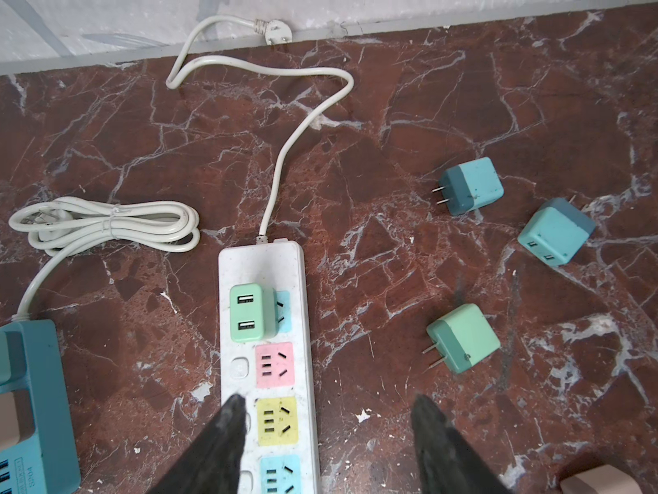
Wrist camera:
- Report the horizontal and vertical correction that brings the gripper in line with the white power strip at (279, 465). Report lengths in inches. Digits only. Use signs: + is right and up.
= (-1, -6)
- Tell the distance of the fingers tips to the green plug at (465, 340). Report lengths in inches. Digits only.
= 8
- How far ahead of the fingertips, along the gripper's axis, is the white power strip at (279, 465), in inches? Digits only.
= 3
